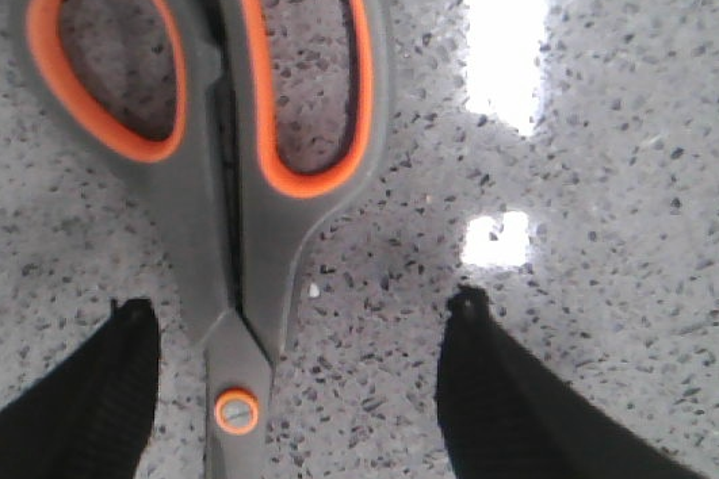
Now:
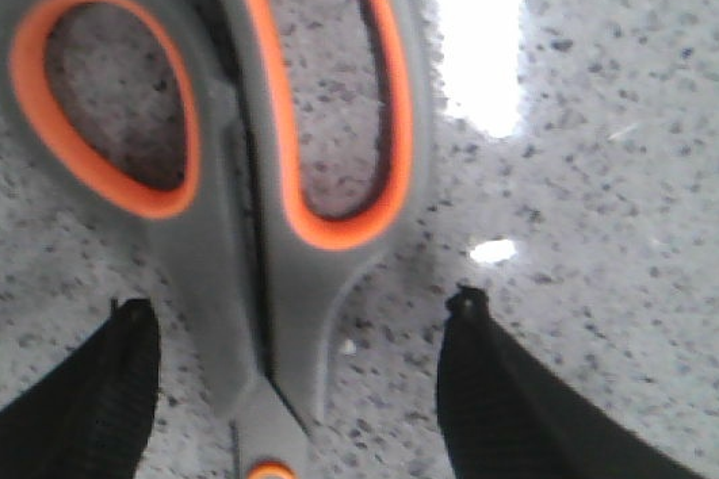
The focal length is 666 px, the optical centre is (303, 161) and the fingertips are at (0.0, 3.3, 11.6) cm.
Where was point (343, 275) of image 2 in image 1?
[308, 222]
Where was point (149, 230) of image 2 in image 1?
[140, 174]
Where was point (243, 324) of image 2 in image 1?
[217, 261]
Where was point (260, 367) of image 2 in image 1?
[231, 301]
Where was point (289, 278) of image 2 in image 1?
[259, 221]
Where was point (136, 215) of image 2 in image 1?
[129, 160]
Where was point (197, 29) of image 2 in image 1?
out of view
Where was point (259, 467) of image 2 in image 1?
[226, 392]
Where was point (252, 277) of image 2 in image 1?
[229, 222]
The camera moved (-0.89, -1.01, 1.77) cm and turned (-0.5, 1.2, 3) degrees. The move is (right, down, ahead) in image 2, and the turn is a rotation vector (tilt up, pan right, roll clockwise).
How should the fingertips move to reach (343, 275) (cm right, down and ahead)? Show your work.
Same point in image 1: (308, 222)
Lens distortion: small
Corrected for the turn = (308, 222) rotated by (0.5, -1.2, -3) degrees = (297, 216)
Shift in y = 216 - 275 = -59 px
Pixels from centre = 216 - 161 = 55 px
Depth = (focal length · move down - pixels from centre · move ahead) / shift = (666 · (-1.01) - 55 · 1.77) / (-59) = (-672.66 - 97.35) / (-59) = -770.01 / (-59) = 13.1 cm
Right of the camera = (x - centre x) · depth / focal length = (343 - 303) · 13.1 / 666 = 0.8 cm
Down from the camera = (y - centre y) · depth / focal length = (275 - 161) · 13.1 / 666 = 2.2 cm
From the fingertips = (right, down, depth) - fingertips = (0.8, 2.2, 13.1) - (0.0, 3.3, 11.6) = (0.8, -1.1, 1.5) cm
If I closed now, would that point be between the fingertips? no
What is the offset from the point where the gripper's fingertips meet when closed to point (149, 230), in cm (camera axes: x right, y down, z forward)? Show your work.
Same point in image 1: (140, 174)
Lens distortion: small
Corrected for the turn = (140, 174) rotated by (0.5, -1.2, -3) degrees = (126, 177)
Shift in y = 177 - 230 = -53 px
Pixels from centre = 177 - 161 = 16 px
Depth = (focal length · move down - pixels from centre · move ahead) / shift = (666 · (-1.01) - 16 · 1.77) / (-53) = (-672.66 - 28.32) / (-53) = -700.98 / (-53) = 13.2 cm
Right of the camera = (x - centre x) · depth / focal length = (149 - 303) · 13.2 / 666 = -3.1 cm
Down from the camera = (y - centre y) · depth / focal length = (230 - 161) · 13.2 / 666 = 1.4 cm
From the fingertips = (right, down, depth) - fingertips = (-3.1, 1.4, 13.2) - (0.0, 3.3, 11.6) = (-3.1, -1.9, 1.6) cm
If I closed now, would that point be between the fingertips? no
